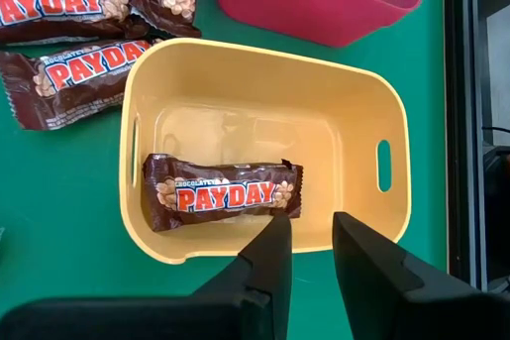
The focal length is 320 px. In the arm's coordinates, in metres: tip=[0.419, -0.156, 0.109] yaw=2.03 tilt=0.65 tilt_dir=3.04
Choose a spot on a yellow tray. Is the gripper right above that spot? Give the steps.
Yellow tray: pixel (263, 149)
Where the gripper would land: (236, 233)
Offset right in the image: about 0.019 m
Offset up in the image: about 0.057 m
Image right, in the arm's axes = (cos(yaw), sin(yaw)) = (cos(2.03), sin(2.03)) = (-0.443, 0.896)
Image up, in the arm's axes = (-sin(yaw), cos(yaw)) = (-0.896, -0.443)
Move = offset right * image right + offset up * image up = 0.019 * (-0.443, 0.896) + 0.057 * (-0.896, -0.443) = (-0.059, -0.008) m
New position = tip + move = (0.419, -0.156) + (-0.059, -0.008) = (0.360, -0.164) m
Distance to move = sqrt((-0.059)^2 + (-0.008)^2) = 0.060 m
Lined up (within 0.02 m)? 0.060 >= 0.02, so no
